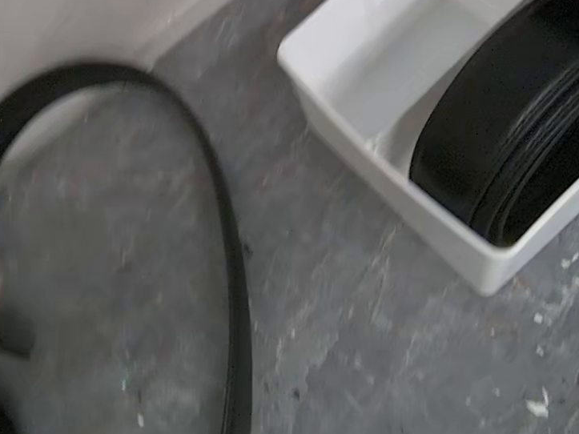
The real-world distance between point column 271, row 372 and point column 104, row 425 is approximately 11.3 cm.
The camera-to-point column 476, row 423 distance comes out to 28.7 cm.
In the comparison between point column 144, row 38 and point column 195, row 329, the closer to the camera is point column 195, row 329.
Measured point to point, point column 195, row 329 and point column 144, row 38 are 23.3 cm apart.
